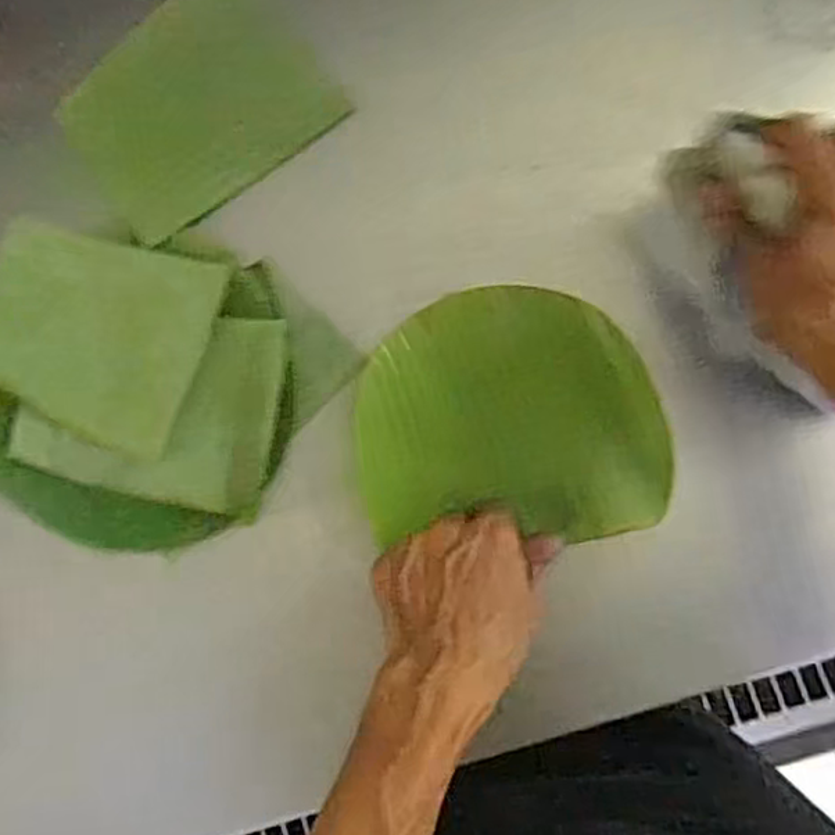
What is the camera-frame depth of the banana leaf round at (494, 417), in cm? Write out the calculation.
Edges: (352, 431), (671, 431)
True size across the view ≈ 19.7 cm
Apparent size = 671 - 352 = 319 px
Focal length ≈ 900 px
Distance = focal length × true size / apparent size = 900 × 19.7 / 319 = 55.6 cm
